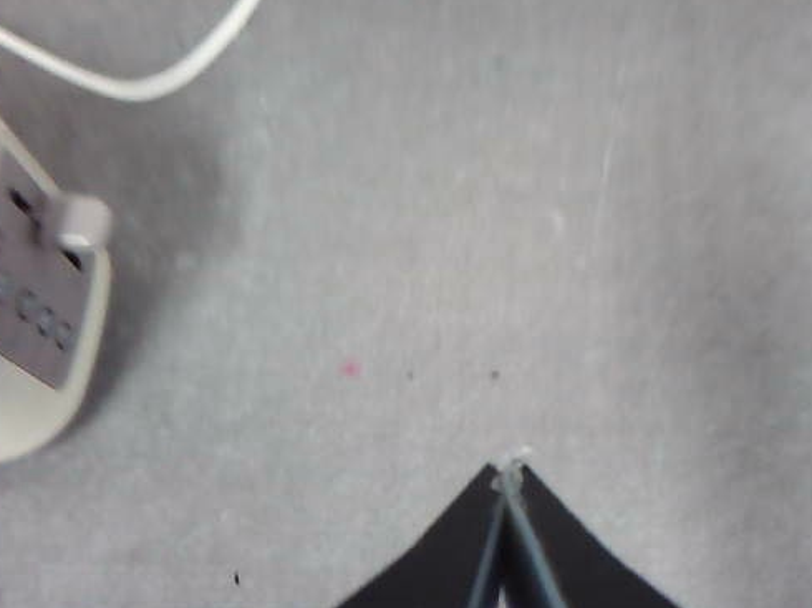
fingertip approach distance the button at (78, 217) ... 8.6 inches
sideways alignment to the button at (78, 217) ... Left by 7.7 inches
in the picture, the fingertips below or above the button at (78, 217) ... Below
